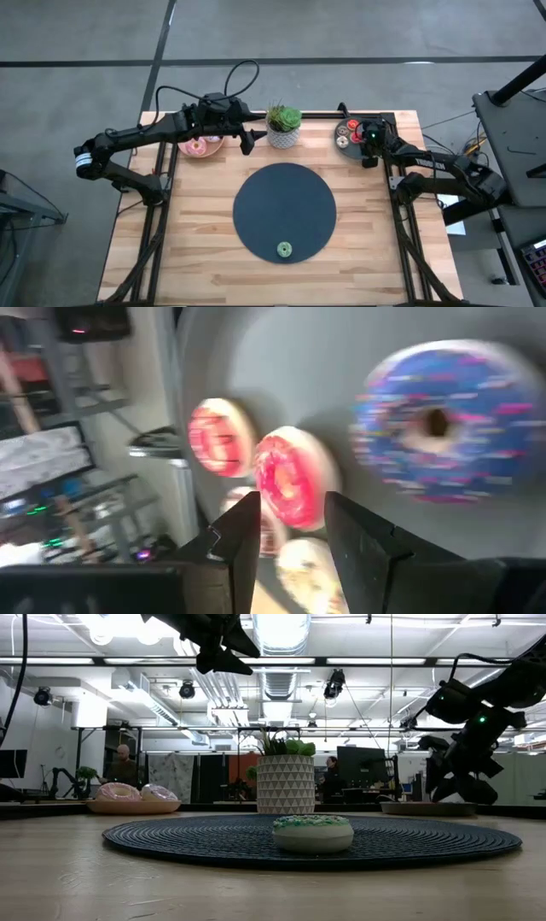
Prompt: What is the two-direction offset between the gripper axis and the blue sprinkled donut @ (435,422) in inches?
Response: Right: 1.6 inches, up: 1.4 inches

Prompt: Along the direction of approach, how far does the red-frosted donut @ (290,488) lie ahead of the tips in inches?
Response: 0.5 inches

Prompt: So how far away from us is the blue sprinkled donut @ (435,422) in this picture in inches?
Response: 3.3 inches

